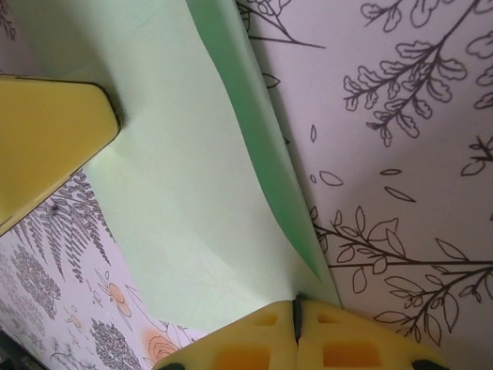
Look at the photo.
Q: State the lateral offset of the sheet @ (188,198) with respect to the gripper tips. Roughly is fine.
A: 0.03 m left.
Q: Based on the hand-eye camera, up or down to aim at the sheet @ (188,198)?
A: Up.
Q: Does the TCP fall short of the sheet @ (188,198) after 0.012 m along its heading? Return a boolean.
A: True
